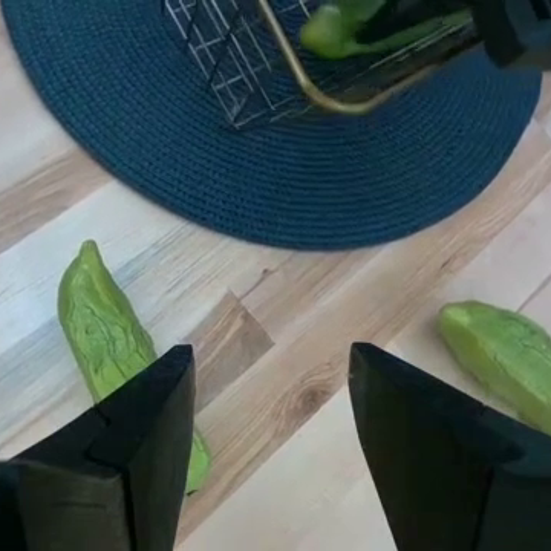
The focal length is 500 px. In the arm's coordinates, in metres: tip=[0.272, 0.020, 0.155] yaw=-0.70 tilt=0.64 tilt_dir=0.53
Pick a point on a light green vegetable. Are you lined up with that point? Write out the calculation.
Light green vegetable: pixel (502, 346)
Spot straight below the gripper: (172, 389)
Error right in the image ≈ 0.177 m
Error up in the image ≈ 0.024 m
Image right, in the arm's axes = (cos(yaw), sin(yaw)) = (cos(-0.70), sin(-0.70)) = (0.765, -0.644)
Image up, in the arm's axes = (-sin(yaw), cos(yaw)) = (0.644, 0.765)
Move = error right × image right + error up × image up = 0.177 × (0.765, -0.644) + 0.024 × (0.644, 0.765) = (0.151, -0.096) m
Goal = tip + move = (0.272, 0.020) + (0.151, -0.096) = (0.423, -0.076) m
Distance to move = √(0.151² + (-0.096)²) = 0.179 m
Lined up (within 0.02 m)? 0.179 ≥ 0.02, so no
